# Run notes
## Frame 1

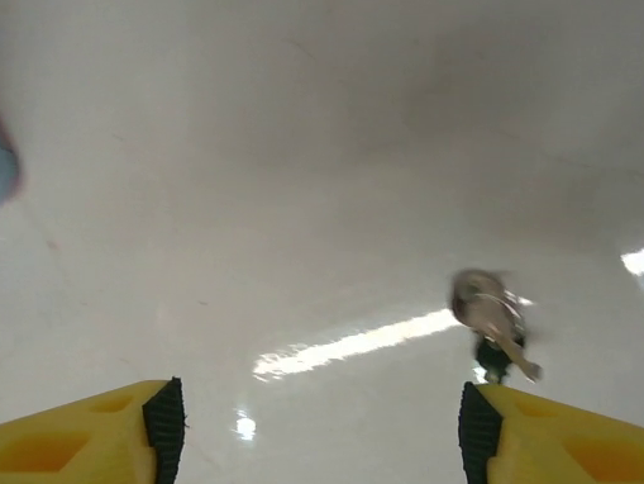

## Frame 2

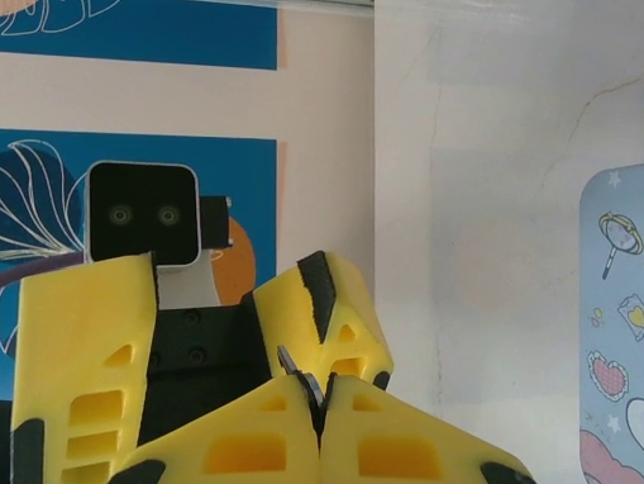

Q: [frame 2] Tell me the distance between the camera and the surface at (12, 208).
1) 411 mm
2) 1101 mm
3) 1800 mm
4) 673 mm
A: 4)
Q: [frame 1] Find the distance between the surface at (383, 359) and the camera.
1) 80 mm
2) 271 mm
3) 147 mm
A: 3)
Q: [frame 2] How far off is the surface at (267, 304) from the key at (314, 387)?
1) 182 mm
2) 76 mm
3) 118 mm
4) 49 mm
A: 2)
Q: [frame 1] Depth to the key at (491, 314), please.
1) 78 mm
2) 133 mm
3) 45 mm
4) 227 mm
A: 2)
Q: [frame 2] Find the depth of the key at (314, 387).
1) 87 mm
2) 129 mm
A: 1)
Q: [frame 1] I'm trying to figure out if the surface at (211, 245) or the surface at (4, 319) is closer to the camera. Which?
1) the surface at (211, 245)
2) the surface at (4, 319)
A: 1)
